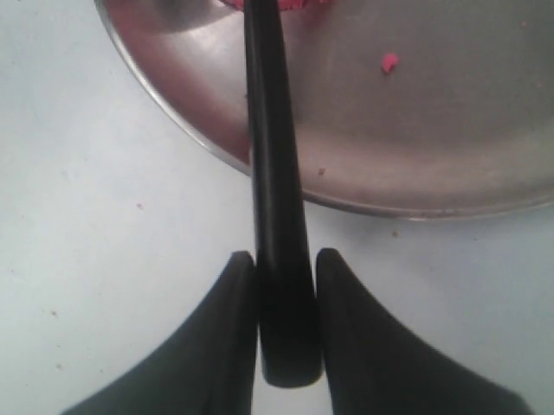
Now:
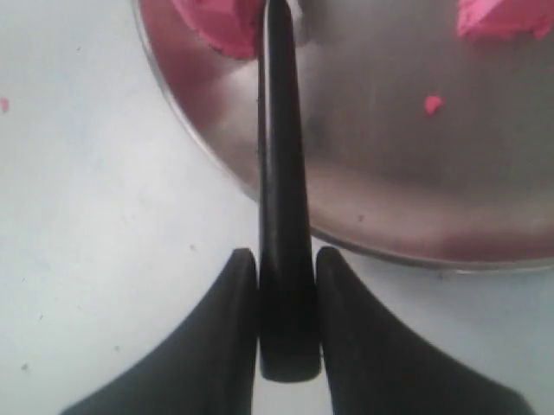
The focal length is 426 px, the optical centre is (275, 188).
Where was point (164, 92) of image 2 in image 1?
[117, 44]
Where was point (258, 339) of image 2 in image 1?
on the gripper
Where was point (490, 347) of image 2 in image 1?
[447, 298]
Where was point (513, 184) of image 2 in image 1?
[467, 137]
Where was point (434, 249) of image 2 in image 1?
[393, 199]
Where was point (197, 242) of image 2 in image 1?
[152, 206]
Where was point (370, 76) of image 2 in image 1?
[330, 34]
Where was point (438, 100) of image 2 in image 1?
[394, 58]
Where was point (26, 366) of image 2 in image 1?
out of view
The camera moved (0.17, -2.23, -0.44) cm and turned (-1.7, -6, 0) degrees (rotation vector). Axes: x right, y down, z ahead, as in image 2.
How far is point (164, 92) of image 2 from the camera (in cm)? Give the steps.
Same point in image 1: (117, 44)
Lens distortion: small
Without the rotation = (117, 44) rotated by (1.7, 6, 0) degrees = (165, 35)
Parallax in y = 35 - 92 = -57 px
Pixels from centre = 35 - 188 = -153 px
Depth = (focal length * move down - pixels from centre * move ahead) / parallax = (426 * (-2.23) - (-153) * (-0.44)) / (-57) = (-949.98 - 67.32) / (-57) = -1017.3 / (-57) = 17.8 cm
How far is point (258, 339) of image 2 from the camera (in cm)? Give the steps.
Same point in image 1: it moves with the camera, so can't triangulate
Depth by eye ~ 7.7 cm
